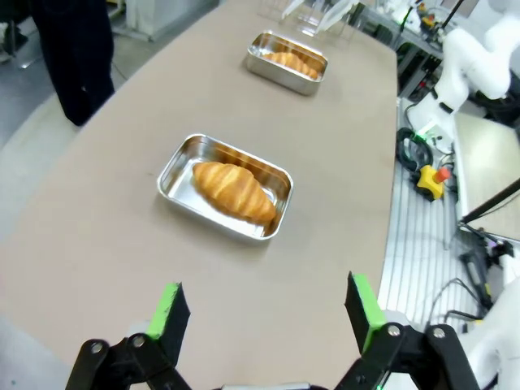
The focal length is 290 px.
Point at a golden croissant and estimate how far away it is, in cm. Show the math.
Pixel: (231, 188)
Edge pixels: (194, 177), (272, 203)
Apparent span = √((272 - 194)² + (203 - 177)²) = 82 px
Real span ≈ 13.0 cm
Depth = focal length × real span / apparent span = 290 × 13.0 / 82 = 46.0 cm
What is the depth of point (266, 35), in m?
0.65
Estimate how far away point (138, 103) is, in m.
0.52
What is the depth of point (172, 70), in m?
0.58
